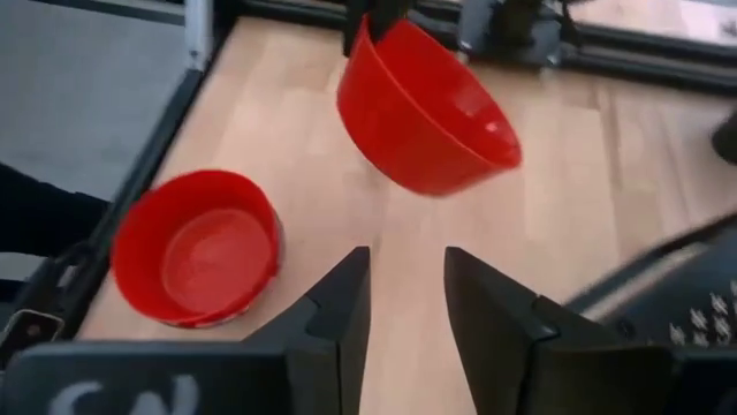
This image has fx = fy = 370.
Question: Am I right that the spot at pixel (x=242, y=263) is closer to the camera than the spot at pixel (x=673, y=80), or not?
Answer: yes

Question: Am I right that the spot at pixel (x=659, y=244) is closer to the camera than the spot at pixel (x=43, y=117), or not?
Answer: yes

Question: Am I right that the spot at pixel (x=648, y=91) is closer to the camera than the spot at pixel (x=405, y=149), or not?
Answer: no

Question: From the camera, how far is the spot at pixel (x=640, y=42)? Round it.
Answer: 50 cm

